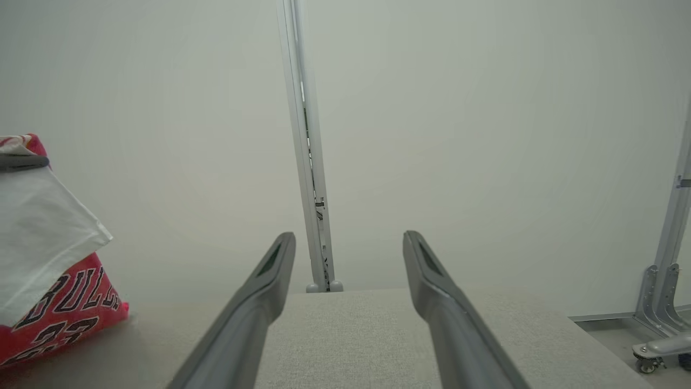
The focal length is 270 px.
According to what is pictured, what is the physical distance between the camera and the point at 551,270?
756 millimetres

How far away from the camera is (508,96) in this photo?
2.190 feet

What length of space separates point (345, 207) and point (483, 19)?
589mm

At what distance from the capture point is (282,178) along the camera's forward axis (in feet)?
2.413

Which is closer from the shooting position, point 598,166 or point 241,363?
point 241,363

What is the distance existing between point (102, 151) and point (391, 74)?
2.685 ft

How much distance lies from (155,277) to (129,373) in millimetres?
556

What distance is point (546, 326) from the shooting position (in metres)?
0.359

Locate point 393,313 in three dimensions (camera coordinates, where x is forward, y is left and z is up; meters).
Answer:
(0.418, -0.081, -0.190)

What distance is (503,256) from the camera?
75.7 cm

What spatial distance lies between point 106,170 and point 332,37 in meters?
0.727

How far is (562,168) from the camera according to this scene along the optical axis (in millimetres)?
693

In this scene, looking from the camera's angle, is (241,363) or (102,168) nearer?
(241,363)

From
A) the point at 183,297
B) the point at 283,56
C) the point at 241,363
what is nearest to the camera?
the point at 241,363

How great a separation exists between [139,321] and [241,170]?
0.406 meters

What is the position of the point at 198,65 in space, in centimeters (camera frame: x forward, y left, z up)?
(67.6, 36.8, 32.8)

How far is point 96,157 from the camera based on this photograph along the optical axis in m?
0.730

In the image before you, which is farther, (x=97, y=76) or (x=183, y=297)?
(x=183, y=297)

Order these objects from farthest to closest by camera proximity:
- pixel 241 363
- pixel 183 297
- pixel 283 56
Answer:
pixel 183 297 → pixel 283 56 → pixel 241 363

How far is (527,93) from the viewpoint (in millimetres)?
663

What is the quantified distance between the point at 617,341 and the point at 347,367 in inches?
39.86

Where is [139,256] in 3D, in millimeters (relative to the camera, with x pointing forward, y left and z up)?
(788, 610, -193)

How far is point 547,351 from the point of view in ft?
1.025
